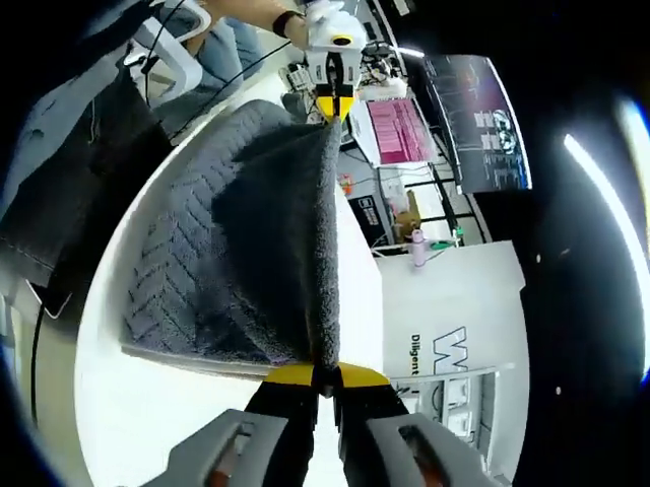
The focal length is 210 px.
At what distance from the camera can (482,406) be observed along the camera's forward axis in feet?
5.032

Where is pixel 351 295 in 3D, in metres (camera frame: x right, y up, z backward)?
(0.078, -0.106, -0.662)

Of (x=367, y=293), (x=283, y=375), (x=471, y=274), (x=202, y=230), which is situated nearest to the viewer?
(x=283, y=375)

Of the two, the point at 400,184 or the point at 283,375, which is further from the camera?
the point at 400,184

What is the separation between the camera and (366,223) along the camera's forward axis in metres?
2.614

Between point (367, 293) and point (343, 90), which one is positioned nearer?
point (343, 90)

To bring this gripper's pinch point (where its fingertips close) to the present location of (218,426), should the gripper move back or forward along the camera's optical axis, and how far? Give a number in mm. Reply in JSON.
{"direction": "back", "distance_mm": 81}

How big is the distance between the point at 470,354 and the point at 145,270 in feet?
9.583

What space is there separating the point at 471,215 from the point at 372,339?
3.640m

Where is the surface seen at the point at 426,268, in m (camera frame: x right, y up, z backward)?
(1.318, -0.088, -2.645)

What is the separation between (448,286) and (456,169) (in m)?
2.244

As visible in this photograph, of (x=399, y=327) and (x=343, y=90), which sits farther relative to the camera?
(x=399, y=327)

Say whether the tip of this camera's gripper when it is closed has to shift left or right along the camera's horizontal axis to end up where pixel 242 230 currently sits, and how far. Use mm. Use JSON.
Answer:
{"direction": "left", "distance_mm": 89}

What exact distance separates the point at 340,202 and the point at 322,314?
2.023 ft

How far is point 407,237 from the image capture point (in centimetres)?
257.7

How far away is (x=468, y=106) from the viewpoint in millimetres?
497

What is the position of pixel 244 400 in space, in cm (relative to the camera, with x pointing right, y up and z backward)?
(-10.1, -17.0, -20.9)

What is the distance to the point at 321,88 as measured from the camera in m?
0.232

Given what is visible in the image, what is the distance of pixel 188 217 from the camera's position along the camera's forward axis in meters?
0.170

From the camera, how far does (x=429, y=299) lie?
2524 mm

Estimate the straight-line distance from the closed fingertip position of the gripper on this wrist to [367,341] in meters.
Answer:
0.714

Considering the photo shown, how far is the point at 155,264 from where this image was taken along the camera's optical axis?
0.143m

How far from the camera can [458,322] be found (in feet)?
7.421

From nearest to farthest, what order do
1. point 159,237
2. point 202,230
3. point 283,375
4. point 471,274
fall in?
point 283,375 → point 159,237 → point 202,230 → point 471,274

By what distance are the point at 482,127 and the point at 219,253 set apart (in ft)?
2.912

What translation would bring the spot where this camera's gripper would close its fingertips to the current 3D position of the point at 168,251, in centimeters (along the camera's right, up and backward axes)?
(-15.3, 6.5, -2.6)

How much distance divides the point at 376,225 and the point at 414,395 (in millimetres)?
2051
